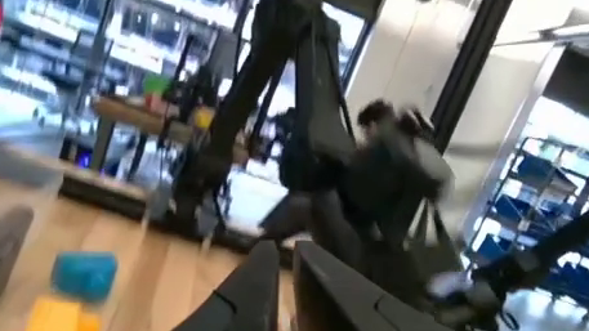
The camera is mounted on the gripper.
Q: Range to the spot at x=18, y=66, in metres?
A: Roughly 4.073 m from the viewpoint.
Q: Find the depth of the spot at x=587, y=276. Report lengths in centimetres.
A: Looks like 459.9 cm.
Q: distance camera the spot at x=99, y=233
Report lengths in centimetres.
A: About 58.0 cm.
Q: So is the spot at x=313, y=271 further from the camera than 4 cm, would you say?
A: Yes
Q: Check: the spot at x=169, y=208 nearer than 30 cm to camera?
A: No
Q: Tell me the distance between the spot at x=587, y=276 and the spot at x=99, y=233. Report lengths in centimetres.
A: Roughly 532.1 cm in a straight line.
